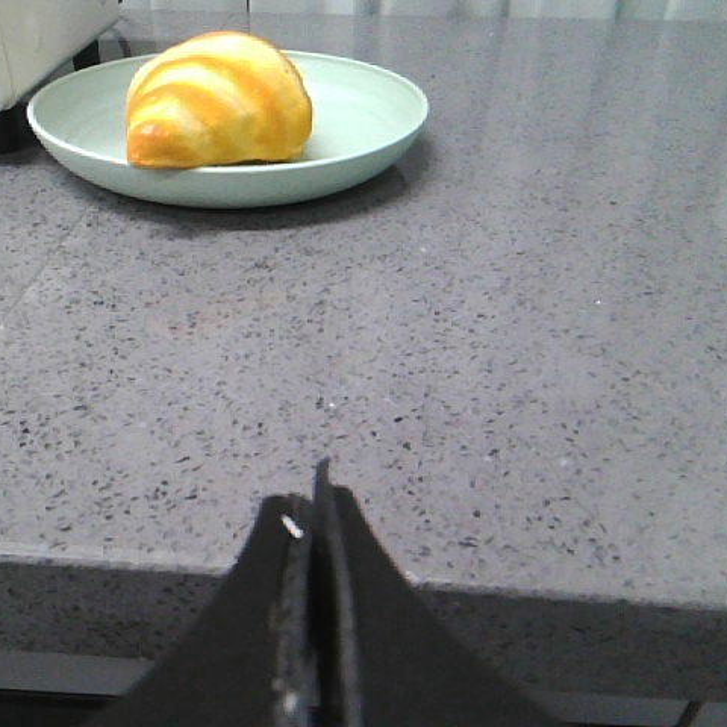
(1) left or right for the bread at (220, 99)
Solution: Left.
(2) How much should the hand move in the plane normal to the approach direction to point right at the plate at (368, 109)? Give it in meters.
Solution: 0.035 meters to the right; 0.048 meters up.
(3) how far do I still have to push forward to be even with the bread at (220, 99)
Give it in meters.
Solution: 0.216 meters.
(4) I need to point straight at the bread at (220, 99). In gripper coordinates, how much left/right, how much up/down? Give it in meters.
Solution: 0.035 meters to the left; 0.058 meters up.
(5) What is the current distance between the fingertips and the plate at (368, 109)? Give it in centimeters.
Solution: 33.9 centimeters.
